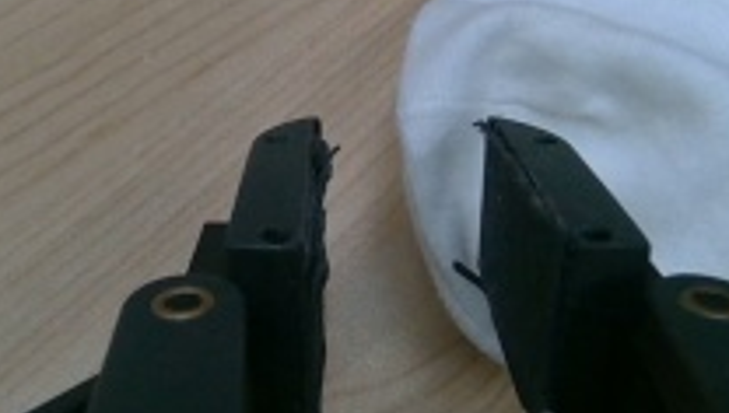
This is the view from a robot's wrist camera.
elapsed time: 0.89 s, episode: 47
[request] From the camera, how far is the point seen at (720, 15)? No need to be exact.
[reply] 15 cm, roughly.
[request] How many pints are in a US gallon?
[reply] Eight pints
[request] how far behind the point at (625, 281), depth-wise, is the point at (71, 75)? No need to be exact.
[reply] The point at (71, 75) sits 7 cm further back.
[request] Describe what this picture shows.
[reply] Two black gripper jaws are held open over a light wood-grain surface, with a piece of white fabric on the right.
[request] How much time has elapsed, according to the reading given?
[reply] The elapsed time is 0.89 s.
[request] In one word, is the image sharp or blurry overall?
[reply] Blurry
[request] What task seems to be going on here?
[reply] Probably picking up white fabric
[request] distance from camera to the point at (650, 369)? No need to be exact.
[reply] It's 7 cm away.
